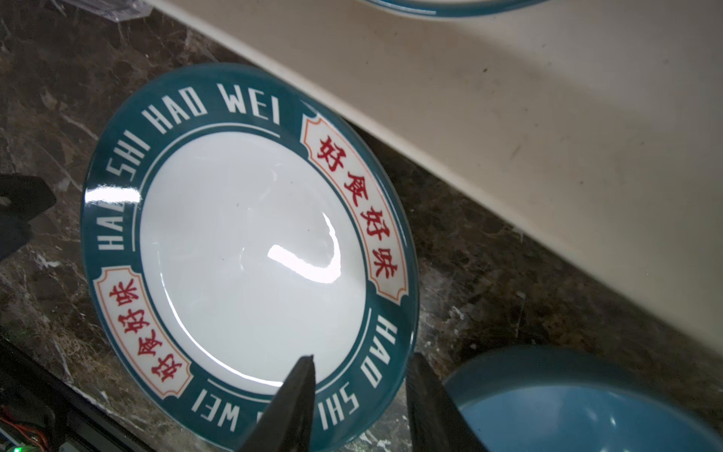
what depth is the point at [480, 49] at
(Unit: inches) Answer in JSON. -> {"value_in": 4.4}
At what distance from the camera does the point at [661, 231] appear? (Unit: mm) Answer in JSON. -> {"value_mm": 106}
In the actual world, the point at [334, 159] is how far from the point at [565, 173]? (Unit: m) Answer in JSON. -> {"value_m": 0.103}
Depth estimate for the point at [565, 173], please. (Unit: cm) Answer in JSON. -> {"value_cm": 11.1}
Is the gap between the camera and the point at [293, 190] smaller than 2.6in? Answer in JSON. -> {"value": false}
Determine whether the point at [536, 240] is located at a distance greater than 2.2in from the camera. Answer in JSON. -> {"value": true}
